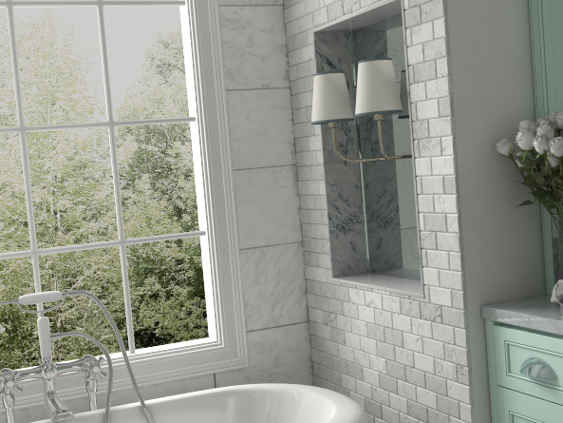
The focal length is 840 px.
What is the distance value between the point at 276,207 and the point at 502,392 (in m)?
1.45

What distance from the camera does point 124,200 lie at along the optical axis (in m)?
8.82

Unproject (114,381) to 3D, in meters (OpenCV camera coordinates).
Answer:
(-0.73, 0.74, 3.63)

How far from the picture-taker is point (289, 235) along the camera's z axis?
3984 mm

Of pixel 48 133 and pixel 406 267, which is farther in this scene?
pixel 48 133

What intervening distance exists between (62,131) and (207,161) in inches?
202

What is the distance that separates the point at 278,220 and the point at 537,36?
1.48 m

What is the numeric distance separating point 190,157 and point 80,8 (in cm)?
192

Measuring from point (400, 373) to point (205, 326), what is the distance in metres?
6.07

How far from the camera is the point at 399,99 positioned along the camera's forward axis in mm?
3200

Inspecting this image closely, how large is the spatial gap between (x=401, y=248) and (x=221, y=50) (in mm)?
1200

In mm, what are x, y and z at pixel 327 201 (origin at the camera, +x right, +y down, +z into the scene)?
(201, -46, 3750)

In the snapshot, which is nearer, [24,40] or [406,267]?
[406,267]

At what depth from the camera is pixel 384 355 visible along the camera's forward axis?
344cm

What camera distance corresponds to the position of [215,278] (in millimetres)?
3824

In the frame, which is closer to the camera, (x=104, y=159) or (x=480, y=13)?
(x=480, y=13)

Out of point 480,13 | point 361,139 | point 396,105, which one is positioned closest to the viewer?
point 480,13

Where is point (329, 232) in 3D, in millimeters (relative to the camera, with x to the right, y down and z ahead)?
(214, 93, 3759)

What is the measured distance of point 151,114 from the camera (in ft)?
29.3

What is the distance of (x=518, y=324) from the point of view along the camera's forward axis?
279cm

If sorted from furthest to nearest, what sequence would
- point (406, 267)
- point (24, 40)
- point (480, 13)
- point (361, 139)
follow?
point (24, 40) > point (361, 139) > point (406, 267) > point (480, 13)

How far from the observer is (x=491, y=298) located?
2.98 metres

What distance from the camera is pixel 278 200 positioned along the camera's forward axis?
3.96 metres
